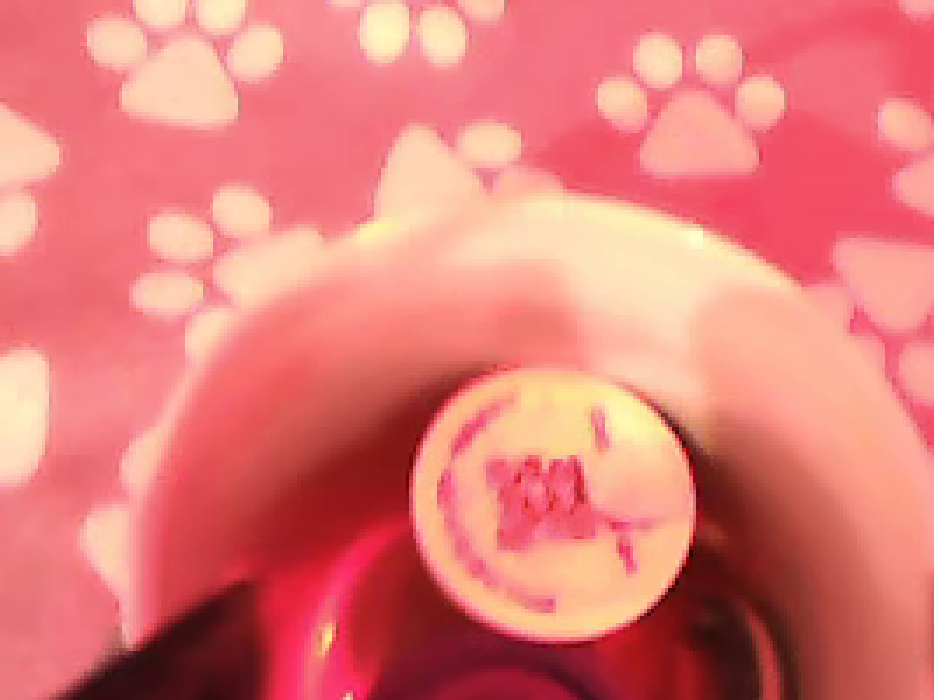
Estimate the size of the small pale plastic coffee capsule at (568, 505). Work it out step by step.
Physical span: about 3.4 cm
Endpoints: (411, 505), (694, 505)
Span in the image = 694 - 411 = 283 px
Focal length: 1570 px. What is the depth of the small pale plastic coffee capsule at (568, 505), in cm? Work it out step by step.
Depth = focal length * physical span / span in the image = 1570 * 3.4 / 283 = 18.9 cm
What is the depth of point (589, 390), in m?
0.197
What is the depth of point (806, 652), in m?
0.190
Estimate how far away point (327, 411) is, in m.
0.186
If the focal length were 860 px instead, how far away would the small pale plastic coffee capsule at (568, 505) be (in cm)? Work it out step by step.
Depth = focal length * physical span / span in the image = 860 * 3.4 / 283 = 10.3 cm
